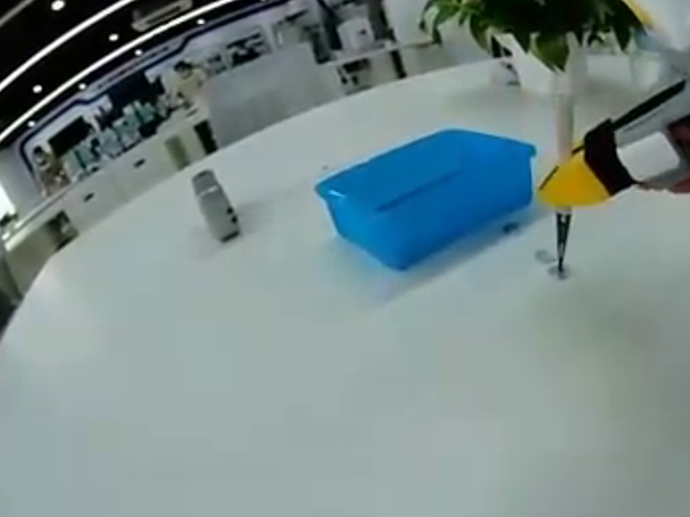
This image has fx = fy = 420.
Input: How far away from the viewer does the spot at (x=342, y=256) sit?
a) 371 millimetres b) 626 millimetres c) 220 millimetres d) 130 millimetres
Output: a
Input: Find the distance between the spot at (x=393, y=173) and the camera.
a) 828 millimetres b) 414 millimetres
Output: b
Input: Am I right that the spot at (x=131, y=446) is closer to the camera than the spot at (x=201, y=230), or not?
a) Yes b) No
Output: a
Input: Is the spot at (x=161, y=323) out past 860 millimetres from the camera?
a) Yes b) No
Output: b
Input: I want the one farther from the camera, the spot at (x=564, y=62) or the spot at (x=114, y=177).
a) the spot at (x=114, y=177) b) the spot at (x=564, y=62)
Output: a
